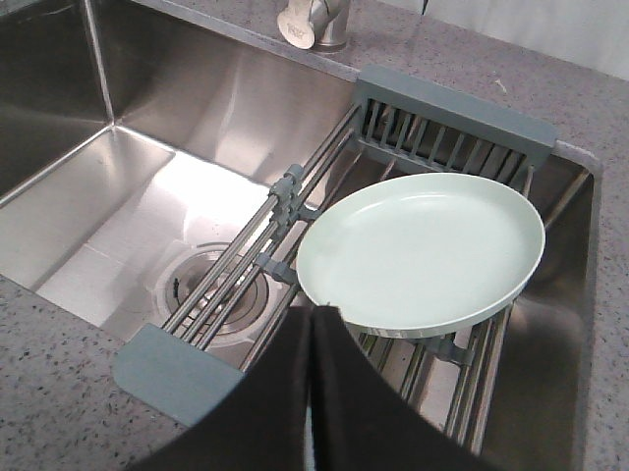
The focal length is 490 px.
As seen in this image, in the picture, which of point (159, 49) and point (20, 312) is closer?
point (20, 312)

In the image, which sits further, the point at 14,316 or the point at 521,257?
the point at 521,257

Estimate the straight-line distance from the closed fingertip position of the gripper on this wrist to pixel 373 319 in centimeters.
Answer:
22.5

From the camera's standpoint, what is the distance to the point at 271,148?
0.60m

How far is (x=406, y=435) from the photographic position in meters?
0.07

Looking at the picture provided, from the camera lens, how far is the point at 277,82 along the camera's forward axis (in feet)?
1.76

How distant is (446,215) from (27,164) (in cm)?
49.3

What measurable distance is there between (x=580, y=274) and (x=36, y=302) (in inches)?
13.76

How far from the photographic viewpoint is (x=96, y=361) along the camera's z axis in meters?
0.24

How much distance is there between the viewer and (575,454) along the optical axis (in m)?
0.25

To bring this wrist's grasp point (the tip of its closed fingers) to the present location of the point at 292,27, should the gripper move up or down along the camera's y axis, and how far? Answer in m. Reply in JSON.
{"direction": "up", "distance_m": 0.205}

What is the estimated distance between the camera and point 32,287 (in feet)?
1.64

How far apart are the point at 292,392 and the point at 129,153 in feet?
2.12

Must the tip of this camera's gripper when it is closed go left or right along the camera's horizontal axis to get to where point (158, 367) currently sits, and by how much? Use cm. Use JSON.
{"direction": "left", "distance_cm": 7.6}

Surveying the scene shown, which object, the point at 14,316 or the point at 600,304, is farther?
the point at 600,304

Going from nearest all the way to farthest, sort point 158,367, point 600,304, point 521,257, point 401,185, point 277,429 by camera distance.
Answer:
point 277,429
point 158,367
point 600,304
point 521,257
point 401,185

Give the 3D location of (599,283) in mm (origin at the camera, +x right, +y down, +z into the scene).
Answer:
(187, 43, 326)

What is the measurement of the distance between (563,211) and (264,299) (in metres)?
0.31

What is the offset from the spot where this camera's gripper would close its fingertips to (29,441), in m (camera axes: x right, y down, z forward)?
(-0.119, 0.063, 0.085)

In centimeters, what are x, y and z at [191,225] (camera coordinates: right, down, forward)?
(-15.0, 0.8, 59.2)

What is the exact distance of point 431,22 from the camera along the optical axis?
59.3 cm

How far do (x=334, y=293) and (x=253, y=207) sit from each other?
28.4 centimetres

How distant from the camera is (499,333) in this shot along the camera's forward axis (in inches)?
13.08

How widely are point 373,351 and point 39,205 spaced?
1.397 ft

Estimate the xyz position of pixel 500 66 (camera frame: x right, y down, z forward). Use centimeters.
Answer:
(20.4, -16.8, 54.2)

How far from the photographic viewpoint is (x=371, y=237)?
41.3 cm

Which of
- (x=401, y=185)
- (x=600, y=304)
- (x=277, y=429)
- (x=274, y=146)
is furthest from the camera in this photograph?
(x=274, y=146)
